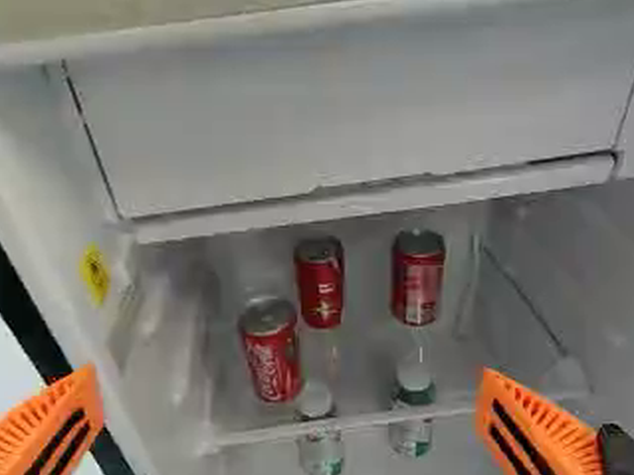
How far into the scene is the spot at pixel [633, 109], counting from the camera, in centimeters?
About 31.7 cm.
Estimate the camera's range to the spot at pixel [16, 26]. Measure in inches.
About 6.6 in.
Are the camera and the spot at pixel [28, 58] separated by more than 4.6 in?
Yes.
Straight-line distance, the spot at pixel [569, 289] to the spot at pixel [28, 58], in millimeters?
About 498 mm.
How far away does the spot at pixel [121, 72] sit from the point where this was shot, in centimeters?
About 25.9 cm.
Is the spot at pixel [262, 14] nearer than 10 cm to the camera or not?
No.
